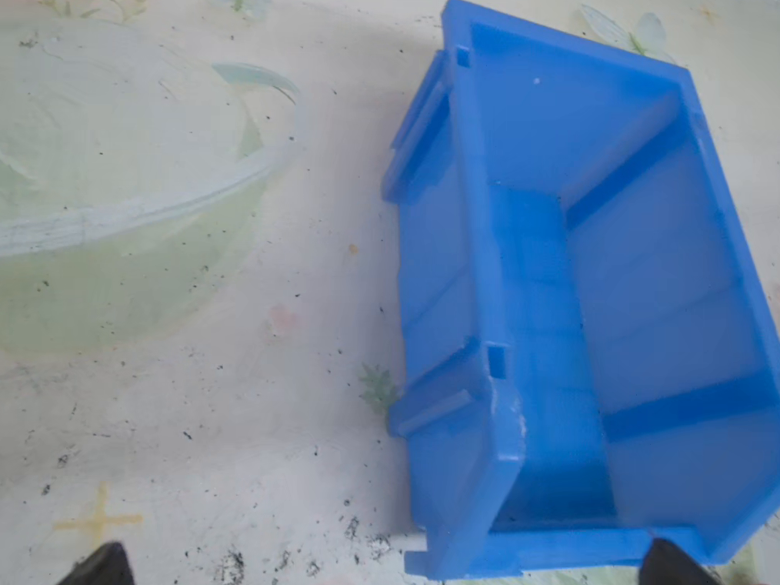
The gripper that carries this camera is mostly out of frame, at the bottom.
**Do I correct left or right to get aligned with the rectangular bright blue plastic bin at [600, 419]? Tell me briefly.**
My answer: right.

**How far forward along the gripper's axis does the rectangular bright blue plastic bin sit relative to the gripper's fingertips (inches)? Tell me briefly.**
About 7.5 inches, forward only.

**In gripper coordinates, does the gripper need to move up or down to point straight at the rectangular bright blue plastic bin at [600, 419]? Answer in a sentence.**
It's down in the gripper's frame.

